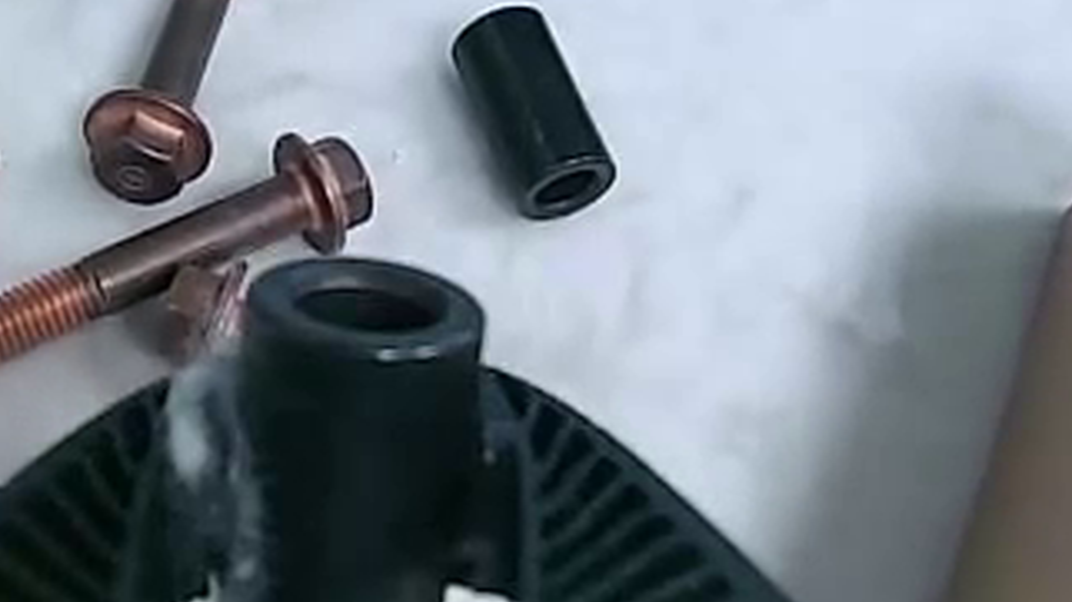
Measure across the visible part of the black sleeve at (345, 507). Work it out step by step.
Actual span ≈ 2.3 cm
Opposite edges: (177, 500), (466, 513)
Apparent span = √((466 - 177)² + (513 - 500)²) = 289 px
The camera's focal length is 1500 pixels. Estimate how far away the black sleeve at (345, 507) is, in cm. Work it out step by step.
Depth = focal length · actual span / apparent span = 1500 · 2.3 / 289 = 11.9 cm
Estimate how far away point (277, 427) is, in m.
0.118
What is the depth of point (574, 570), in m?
0.105
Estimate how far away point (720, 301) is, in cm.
26.2
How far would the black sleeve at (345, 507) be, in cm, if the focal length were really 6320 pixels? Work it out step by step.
Depth = focal length · actual span / apparent span = 6320 · 2.3 / 289 = 50.3 cm
